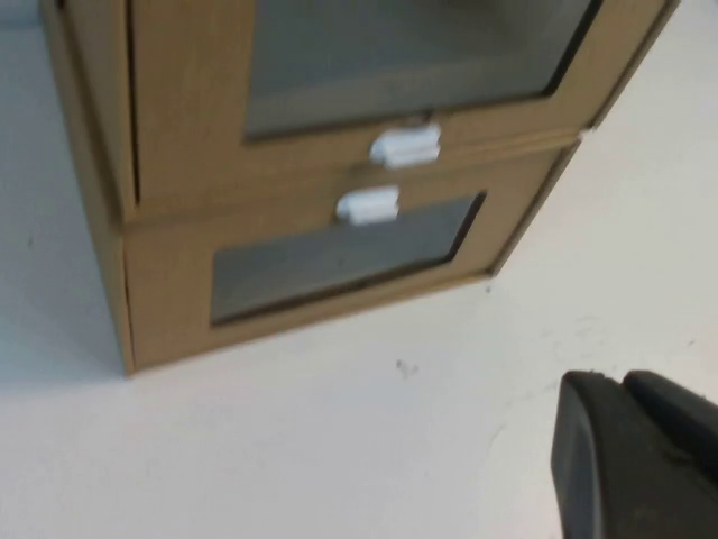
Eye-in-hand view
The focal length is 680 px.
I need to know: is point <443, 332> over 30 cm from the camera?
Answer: yes
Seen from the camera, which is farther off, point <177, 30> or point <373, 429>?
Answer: point <373, 429>
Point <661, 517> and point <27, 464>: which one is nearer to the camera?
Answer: point <661, 517>
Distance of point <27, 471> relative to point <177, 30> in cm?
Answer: 20.4
